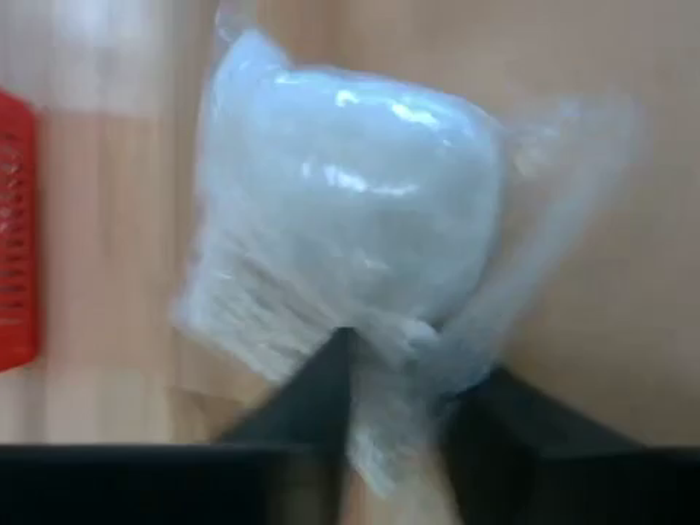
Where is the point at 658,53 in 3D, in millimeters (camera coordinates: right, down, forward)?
(58, -39, 88)

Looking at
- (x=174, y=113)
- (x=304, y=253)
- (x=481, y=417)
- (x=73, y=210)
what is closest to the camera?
(x=481, y=417)

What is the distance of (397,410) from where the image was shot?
0.103m

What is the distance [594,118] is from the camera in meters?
0.094

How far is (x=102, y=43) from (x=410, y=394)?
0.640 feet

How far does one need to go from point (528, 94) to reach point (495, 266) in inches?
1.49

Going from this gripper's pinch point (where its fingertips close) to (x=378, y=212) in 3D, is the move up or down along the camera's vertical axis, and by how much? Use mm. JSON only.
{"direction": "up", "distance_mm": 31}

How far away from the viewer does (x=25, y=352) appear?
0.217 meters

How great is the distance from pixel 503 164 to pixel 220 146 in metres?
0.077

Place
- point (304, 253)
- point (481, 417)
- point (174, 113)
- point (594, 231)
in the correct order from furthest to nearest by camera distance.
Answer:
point (174, 113) → point (304, 253) → point (594, 231) → point (481, 417)

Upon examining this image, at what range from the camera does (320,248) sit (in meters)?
0.113

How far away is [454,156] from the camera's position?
97mm

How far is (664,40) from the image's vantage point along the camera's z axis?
88mm

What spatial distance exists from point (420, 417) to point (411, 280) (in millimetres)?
30

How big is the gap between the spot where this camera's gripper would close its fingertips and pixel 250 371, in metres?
0.057

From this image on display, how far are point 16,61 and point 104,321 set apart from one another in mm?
158

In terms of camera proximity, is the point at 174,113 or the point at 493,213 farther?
the point at 174,113

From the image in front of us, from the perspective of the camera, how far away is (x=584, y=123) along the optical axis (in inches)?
3.74

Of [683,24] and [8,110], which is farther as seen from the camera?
[8,110]

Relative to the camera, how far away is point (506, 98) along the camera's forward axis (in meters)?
0.104

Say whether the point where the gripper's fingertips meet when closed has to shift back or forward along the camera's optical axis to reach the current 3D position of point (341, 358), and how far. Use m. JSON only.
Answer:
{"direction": "back", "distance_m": 0.022}

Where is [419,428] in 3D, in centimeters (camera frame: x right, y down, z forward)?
(1.5, 3.6, 10.2)

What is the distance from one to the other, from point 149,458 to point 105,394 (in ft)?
0.606

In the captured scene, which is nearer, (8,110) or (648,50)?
(648,50)

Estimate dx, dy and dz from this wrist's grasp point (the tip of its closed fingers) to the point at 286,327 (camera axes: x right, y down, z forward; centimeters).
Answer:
(-2.7, -0.3, 1.4)

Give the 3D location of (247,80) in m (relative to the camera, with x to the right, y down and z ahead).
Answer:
(-0.028, -0.050, 0.131)

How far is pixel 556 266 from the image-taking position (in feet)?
0.319
